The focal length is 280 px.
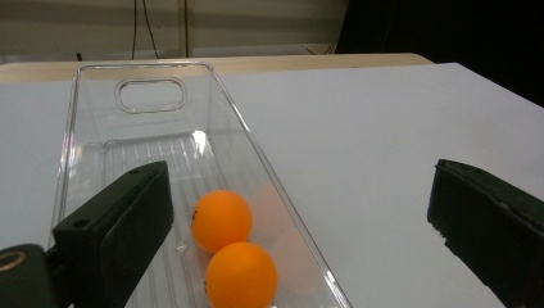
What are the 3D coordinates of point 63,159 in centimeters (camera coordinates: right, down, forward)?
(-10.0, 0.3, 13.3)

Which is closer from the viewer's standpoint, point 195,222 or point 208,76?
point 195,222

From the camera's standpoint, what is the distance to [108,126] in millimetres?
240

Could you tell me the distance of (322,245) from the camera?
208 mm

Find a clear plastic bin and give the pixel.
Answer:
(152,96)

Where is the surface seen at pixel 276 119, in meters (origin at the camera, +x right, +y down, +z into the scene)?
(0.005, -0.040, 0.322)

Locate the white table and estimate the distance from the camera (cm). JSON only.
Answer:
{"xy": [385, 135], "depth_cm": 33.8}

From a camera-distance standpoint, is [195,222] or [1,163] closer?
[195,222]

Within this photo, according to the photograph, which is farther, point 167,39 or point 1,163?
point 167,39

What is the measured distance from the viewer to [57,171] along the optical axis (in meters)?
0.217

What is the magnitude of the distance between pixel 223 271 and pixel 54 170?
0.564 ft

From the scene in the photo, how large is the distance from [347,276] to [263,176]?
0.097 metres

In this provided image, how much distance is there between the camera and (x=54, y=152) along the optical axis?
230 mm

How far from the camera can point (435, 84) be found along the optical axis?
0.487m

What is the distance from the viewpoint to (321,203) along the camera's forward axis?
239 mm

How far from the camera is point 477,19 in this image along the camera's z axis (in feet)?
3.151

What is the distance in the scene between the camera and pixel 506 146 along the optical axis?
1.209 feet

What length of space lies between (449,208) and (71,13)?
1.499 metres

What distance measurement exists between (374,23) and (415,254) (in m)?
1.343
